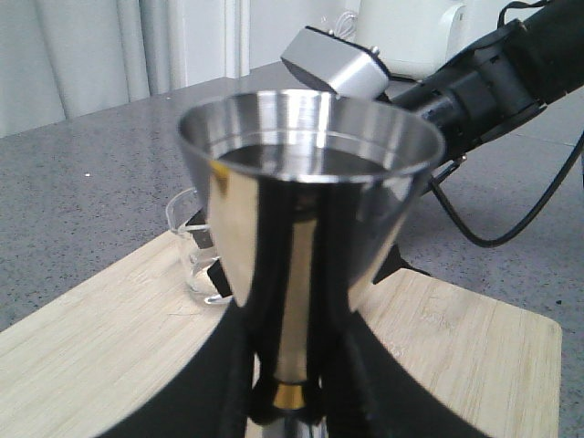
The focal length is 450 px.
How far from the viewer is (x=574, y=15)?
0.265 m

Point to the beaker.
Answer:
(196,251)

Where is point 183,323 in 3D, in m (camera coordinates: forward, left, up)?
(0.269, 0.065, -0.073)

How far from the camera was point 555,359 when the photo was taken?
26.2 centimetres

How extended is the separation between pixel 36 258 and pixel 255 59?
71.3cm

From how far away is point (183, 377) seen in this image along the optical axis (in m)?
0.072

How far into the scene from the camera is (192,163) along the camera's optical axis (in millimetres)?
72

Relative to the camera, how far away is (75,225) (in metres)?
0.383

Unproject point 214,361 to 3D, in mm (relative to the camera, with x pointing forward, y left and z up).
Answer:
(76, 13, -27)

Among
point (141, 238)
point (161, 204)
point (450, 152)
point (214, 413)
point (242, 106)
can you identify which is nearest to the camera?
point (214, 413)

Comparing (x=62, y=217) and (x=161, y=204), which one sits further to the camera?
(x=161, y=204)

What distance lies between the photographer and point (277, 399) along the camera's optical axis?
0.071 metres

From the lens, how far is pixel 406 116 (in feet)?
0.302

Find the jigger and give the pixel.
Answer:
(310, 174)

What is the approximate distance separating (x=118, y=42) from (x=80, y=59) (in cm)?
6.3

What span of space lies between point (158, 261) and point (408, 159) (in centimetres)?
26.4

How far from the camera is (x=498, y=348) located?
26.7 centimetres

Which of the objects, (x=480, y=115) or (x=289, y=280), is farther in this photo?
(x=480, y=115)

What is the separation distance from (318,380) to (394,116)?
0.054 m
